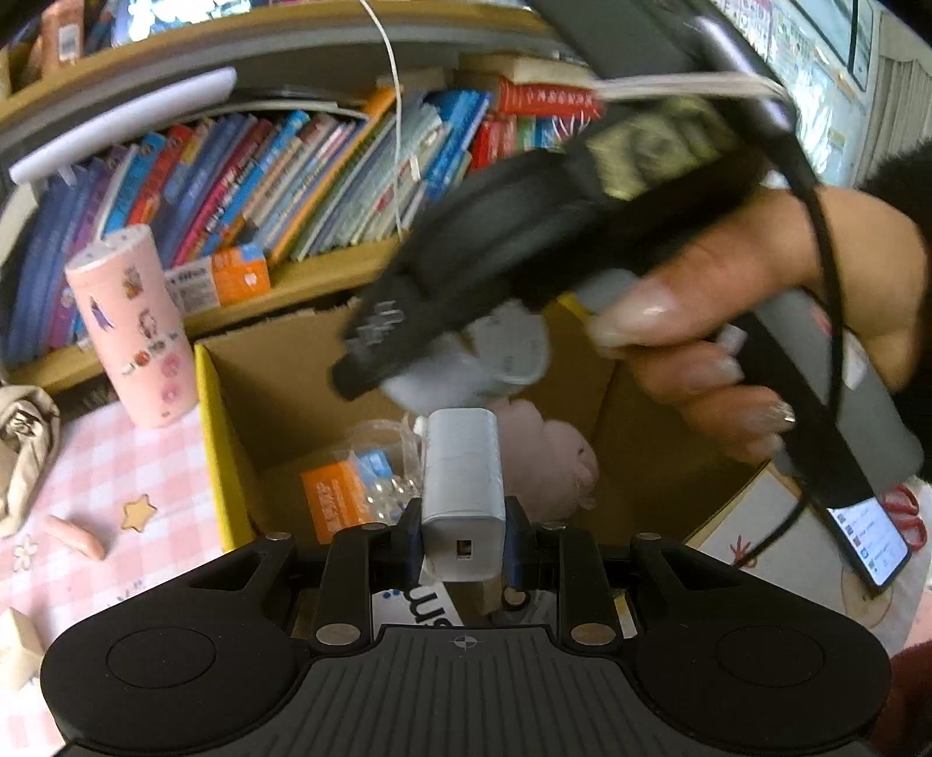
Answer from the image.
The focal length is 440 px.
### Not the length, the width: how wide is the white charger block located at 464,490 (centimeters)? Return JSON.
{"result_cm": 2.4}

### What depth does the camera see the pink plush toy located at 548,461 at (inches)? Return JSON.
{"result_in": 9.7}

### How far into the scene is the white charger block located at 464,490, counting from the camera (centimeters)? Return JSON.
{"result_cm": 12.5}

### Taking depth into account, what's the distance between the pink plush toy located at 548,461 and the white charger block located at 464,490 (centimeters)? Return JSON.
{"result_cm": 12.9}

